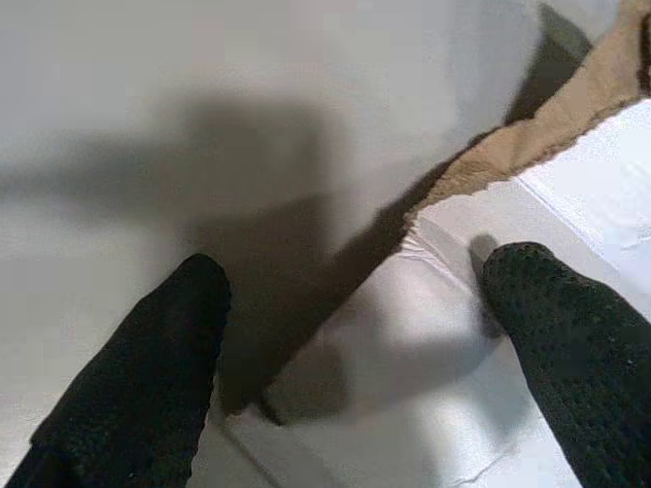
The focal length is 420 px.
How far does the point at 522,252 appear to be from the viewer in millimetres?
91

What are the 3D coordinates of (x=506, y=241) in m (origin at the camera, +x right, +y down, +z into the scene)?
(0.051, -0.001, 0.117)

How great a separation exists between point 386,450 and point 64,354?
0.233ft

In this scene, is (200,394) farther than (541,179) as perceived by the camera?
No

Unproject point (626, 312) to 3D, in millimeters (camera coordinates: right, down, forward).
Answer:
(49, 11, 68)

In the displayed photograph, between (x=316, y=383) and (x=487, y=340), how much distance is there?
4.1 centimetres

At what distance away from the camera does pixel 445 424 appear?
0.093 metres

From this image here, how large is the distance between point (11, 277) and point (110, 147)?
3.6 cm

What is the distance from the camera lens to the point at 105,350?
0.212ft

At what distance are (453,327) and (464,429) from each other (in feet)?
0.074

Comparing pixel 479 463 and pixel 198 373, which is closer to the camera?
pixel 198 373

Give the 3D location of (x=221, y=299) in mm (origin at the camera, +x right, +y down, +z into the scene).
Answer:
(-22, 11, 87)

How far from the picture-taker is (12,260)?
8.7cm

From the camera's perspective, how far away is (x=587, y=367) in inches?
2.54

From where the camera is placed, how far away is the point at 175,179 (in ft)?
0.346

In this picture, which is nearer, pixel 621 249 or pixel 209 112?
pixel 209 112

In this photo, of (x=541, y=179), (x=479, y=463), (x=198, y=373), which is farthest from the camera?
(x=541, y=179)

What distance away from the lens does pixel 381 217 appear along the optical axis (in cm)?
12.6

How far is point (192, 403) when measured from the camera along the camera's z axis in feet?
0.236

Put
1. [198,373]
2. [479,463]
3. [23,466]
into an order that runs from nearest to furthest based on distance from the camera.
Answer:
[23,466], [198,373], [479,463]

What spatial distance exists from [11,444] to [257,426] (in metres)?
0.046

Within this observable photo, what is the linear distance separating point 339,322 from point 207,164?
54 mm

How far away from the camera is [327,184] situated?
0.122 m
